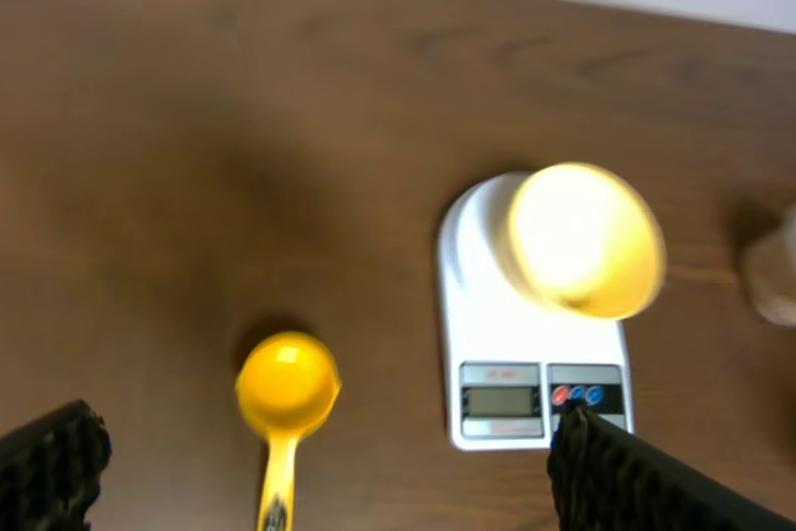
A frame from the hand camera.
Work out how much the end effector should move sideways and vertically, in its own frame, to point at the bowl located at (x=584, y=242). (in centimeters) You'd move 20.3 centimeters to the right and 8.1 centimeters down.
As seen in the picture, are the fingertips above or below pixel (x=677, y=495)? The fingertips appear above pixel (x=677, y=495) in the picture.
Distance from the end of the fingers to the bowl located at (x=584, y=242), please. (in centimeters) Looks like 35.9 centimeters.
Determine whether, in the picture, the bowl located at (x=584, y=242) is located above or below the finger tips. The bowl located at (x=584, y=242) appears above the finger tips in the picture.
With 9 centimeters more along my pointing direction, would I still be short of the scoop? yes
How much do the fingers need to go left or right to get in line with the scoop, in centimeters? That's 3.1 centimeters to the left.
